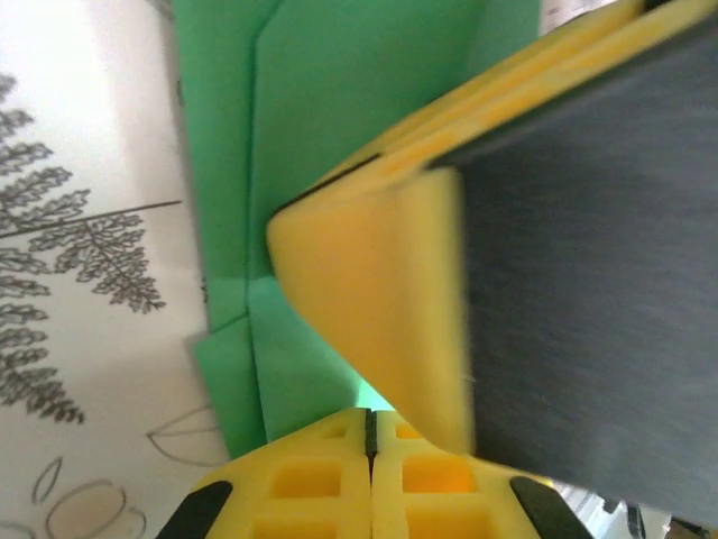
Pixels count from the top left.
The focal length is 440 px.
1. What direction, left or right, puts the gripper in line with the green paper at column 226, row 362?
Left
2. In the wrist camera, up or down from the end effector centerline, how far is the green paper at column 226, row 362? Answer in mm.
Up 24 mm
